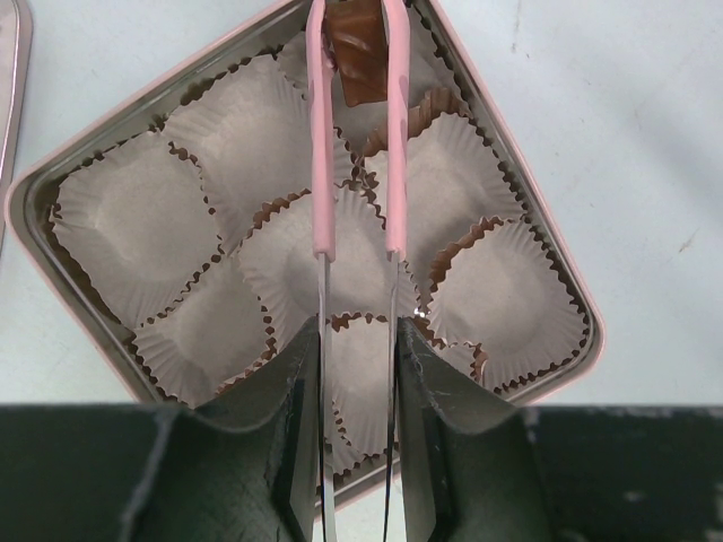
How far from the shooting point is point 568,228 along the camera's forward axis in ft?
0.73

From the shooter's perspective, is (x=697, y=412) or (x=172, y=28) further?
(x=172, y=28)

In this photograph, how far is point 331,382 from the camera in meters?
0.21

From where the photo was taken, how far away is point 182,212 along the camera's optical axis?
210mm

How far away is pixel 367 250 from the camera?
0.20 metres

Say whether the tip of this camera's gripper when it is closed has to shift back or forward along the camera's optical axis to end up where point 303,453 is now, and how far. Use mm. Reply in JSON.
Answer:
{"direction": "back", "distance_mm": 60}

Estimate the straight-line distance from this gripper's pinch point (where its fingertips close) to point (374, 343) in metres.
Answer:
0.07

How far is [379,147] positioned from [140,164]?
0.11 meters

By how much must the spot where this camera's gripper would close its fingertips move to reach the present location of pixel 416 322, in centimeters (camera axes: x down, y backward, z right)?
(0.4, -4.8, 2.5)

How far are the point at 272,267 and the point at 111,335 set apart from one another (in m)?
0.07

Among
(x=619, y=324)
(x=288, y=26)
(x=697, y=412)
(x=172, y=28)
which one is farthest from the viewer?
(x=619, y=324)

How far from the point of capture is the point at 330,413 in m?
0.20

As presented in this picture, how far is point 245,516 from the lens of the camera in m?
0.06

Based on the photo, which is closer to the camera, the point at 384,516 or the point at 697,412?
the point at 697,412

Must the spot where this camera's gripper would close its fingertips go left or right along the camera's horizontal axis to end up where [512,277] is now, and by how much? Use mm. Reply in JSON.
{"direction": "right", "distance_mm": 74}

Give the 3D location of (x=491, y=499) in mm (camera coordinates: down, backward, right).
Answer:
(23, -45, 13)

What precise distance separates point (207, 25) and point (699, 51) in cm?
23.2

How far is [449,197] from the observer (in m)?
0.20

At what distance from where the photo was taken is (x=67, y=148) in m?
0.17

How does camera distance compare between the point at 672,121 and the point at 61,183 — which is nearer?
the point at 61,183

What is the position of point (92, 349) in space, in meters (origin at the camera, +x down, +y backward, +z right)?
(0.040, -0.232, -0.145)

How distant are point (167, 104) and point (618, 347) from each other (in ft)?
0.81

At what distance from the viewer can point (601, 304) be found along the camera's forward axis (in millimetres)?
229

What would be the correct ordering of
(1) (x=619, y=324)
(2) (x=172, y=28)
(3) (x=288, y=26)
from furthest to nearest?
(1) (x=619, y=324) → (2) (x=172, y=28) → (3) (x=288, y=26)

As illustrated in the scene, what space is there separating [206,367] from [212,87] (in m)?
0.13

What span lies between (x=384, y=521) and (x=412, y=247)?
15.9 centimetres

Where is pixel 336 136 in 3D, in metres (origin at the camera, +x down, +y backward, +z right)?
(-0.058, -0.186, -0.012)
